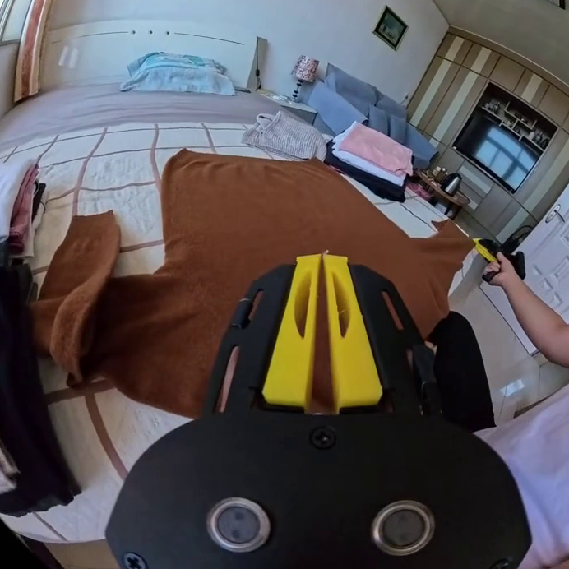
Which sits in front relative to the camera, the point at (117, 302) or the point at (425, 76)? Reply in plain English.
The point at (117, 302) is in front.
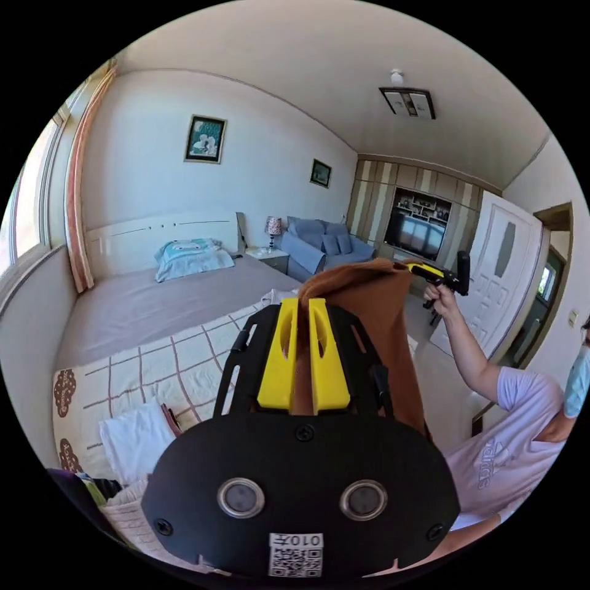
Which sits in front relative to the camera, the point at (212, 222) or the point at (310, 254)? Reply in plain English.
The point at (212, 222) is in front.
